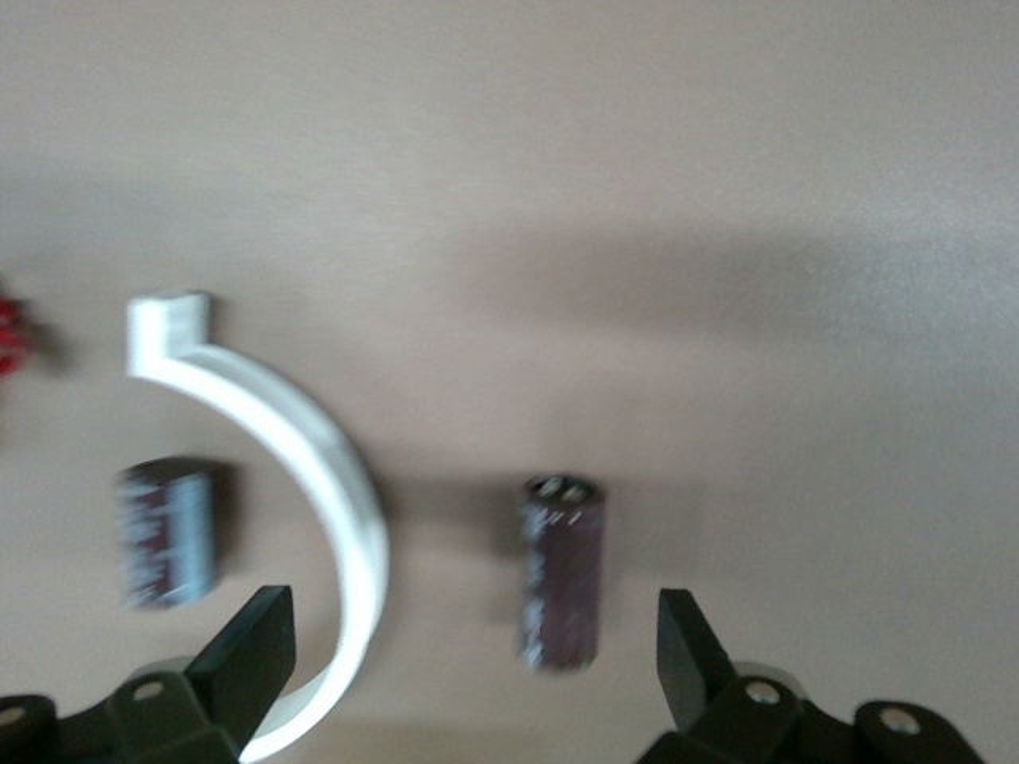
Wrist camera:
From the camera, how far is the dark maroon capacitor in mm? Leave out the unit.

205

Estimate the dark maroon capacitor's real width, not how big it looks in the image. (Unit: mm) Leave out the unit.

27

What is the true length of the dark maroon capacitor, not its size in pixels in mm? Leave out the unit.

66

